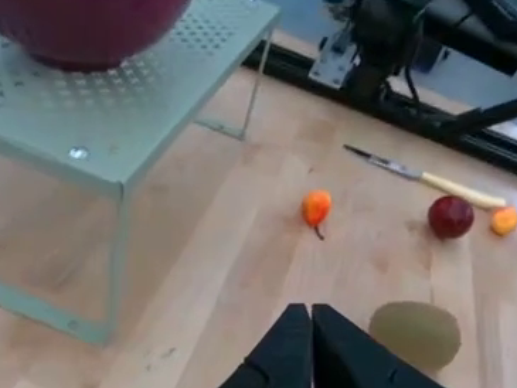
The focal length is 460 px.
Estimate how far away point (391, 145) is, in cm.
63.5
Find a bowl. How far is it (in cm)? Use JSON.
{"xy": [82, 23], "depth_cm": 22.7}
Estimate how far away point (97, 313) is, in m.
0.34
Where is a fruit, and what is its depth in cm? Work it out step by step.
Position in the image: (451, 213)
Opposite edges: (428, 217), (473, 217)
Size in pixels = 473 - 428 = 45 px
Real size ~ 4.7 cm
Depth = focal length * real size / size in pixels = 460 * 4.7 / 45 = 48.0 cm
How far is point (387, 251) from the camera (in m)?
0.48
